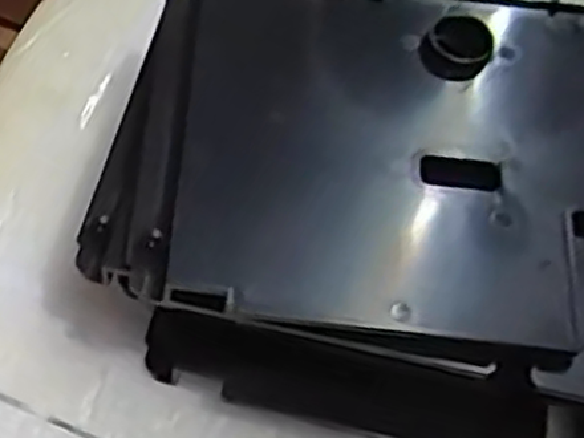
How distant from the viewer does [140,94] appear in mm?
293

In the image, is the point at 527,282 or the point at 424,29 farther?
the point at 424,29

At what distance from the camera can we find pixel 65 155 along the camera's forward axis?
1.119 ft

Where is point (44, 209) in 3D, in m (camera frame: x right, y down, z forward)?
(-0.088, -0.004, 0.328)

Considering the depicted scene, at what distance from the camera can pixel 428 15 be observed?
0.31 metres

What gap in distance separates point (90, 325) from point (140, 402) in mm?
31

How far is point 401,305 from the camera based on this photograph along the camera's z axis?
256mm

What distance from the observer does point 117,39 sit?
0.37 meters

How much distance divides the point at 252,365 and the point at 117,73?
0.14 metres

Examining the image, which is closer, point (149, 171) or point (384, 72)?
point (149, 171)

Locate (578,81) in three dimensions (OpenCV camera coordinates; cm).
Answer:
(8.8, -4.2, 31.2)

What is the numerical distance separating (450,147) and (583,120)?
0.149 feet

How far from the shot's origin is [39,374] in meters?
0.29

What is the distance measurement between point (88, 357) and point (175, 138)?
77 mm

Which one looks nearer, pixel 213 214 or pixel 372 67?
pixel 213 214

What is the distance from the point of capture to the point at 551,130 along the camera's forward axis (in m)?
0.30

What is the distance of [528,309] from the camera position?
10.32 inches

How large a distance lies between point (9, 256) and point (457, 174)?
14.8 cm

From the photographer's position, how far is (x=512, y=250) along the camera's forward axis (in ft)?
0.90

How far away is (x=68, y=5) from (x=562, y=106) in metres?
0.20

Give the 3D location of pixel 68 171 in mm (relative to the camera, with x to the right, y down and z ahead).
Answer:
(-82, -17, 338)
